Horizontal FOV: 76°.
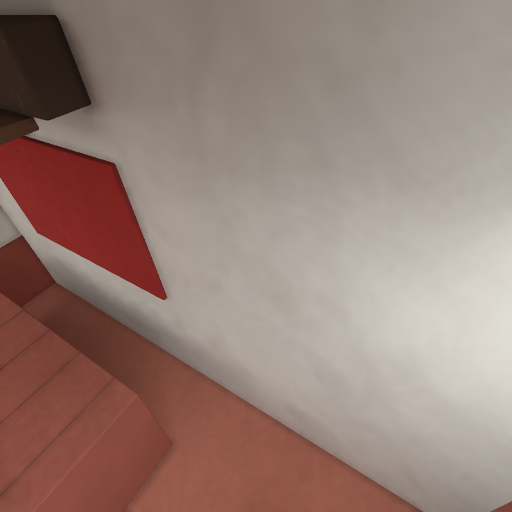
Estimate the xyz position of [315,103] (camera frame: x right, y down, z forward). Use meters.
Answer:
(0.135, -0.346, 0.739)

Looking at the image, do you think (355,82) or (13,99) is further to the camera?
(13,99)

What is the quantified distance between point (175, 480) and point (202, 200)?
5.864ft

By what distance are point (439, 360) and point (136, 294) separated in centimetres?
182.6

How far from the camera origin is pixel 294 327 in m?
1.36

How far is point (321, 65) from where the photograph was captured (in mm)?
683

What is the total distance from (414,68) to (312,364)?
1.21m

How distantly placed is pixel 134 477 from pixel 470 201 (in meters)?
2.15

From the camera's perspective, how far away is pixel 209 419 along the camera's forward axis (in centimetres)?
223.3

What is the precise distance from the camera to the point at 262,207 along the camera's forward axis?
3.397 feet

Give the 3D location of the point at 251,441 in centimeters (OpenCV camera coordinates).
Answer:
(-2.9, 120.5, 211.3)

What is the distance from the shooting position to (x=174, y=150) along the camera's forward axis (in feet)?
3.61

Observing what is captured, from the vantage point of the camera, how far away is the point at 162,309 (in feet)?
6.91

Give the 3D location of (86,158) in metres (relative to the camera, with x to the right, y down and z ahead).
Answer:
(-0.735, -0.423, 1.410)

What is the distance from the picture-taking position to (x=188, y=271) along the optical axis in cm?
158.3

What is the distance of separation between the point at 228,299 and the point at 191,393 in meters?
1.21

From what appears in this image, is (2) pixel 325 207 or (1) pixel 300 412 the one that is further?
(1) pixel 300 412

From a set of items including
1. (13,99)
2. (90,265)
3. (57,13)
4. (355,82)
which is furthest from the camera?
(90,265)

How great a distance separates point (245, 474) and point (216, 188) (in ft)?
5.88

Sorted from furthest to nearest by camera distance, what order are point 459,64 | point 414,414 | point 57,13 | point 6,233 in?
1. point 6,233
2. point 414,414
3. point 57,13
4. point 459,64

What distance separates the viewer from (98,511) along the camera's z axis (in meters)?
1.67

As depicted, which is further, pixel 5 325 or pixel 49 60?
pixel 5 325

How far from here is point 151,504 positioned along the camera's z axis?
1.90 metres
